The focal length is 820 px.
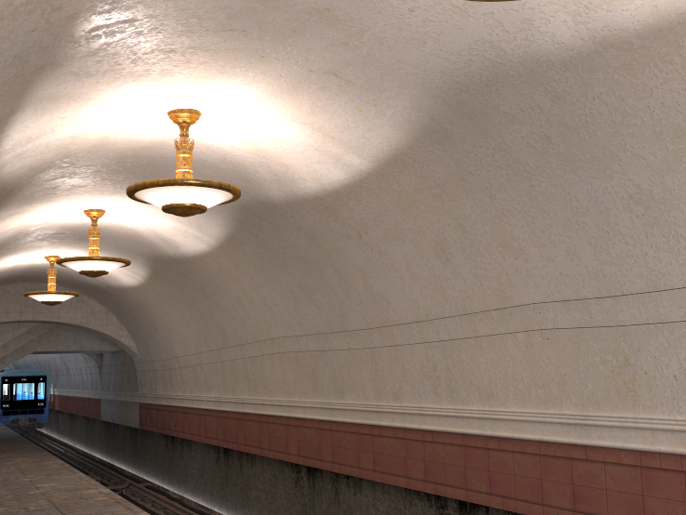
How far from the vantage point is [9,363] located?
22.2 meters

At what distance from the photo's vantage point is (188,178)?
22.9 feet

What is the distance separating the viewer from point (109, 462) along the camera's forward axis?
25.6 metres

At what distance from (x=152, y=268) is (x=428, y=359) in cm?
769

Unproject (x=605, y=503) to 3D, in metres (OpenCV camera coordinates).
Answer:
(2.10, 1.97, 6.55)

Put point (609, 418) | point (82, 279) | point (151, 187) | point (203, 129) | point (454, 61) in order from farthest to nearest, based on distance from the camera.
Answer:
point (82, 279), point (203, 129), point (151, 187), point (609, 418), point (454, 61)

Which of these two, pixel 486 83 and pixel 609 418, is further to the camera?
pixel 609 418

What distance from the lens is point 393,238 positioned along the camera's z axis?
28.0ft

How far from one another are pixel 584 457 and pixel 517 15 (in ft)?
12.2

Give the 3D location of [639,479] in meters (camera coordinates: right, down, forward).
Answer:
(2.26, 1.69, 6.24)

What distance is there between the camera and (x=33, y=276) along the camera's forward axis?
755 inches

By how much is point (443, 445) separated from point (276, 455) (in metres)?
4.93

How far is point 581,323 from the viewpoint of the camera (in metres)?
6.70

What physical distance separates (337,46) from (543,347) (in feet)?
10.4

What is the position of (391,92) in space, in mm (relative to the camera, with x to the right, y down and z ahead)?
(382, -1290, 6439)

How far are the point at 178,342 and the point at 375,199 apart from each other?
1046 centimetres

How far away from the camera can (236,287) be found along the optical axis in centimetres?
1303

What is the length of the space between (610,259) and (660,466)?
1.57 m

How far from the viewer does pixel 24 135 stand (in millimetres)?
6766

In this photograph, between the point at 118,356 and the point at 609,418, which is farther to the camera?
the point at 118,356

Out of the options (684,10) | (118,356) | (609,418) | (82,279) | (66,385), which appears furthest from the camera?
(66,385)

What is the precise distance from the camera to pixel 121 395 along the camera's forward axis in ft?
78.9

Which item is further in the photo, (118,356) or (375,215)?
(118,356)
